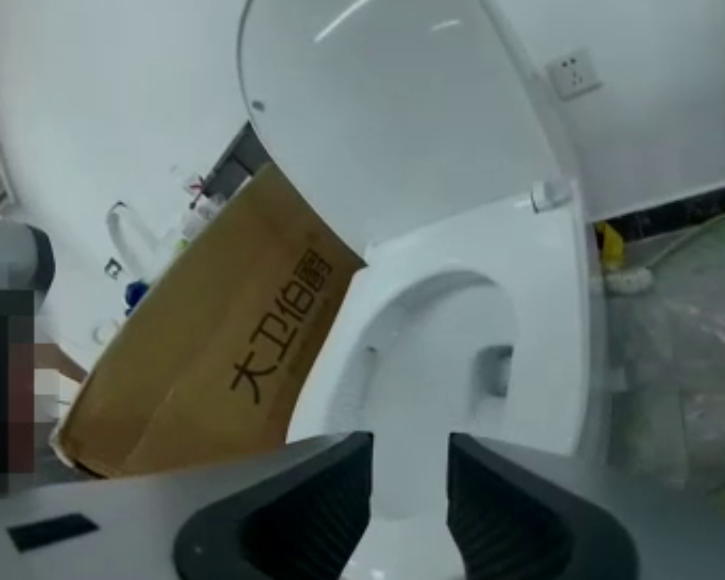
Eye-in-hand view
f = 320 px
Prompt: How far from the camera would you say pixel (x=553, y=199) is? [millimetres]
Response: about 313 mm

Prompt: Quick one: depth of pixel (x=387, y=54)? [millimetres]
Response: about 296 mm

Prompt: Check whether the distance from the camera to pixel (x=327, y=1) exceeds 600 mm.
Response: no

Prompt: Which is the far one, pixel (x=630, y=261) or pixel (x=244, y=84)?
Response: pixel (x=630, y=261)

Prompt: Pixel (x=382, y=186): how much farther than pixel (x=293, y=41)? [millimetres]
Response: about 101 mm

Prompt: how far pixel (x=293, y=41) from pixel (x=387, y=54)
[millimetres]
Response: about 126 mm

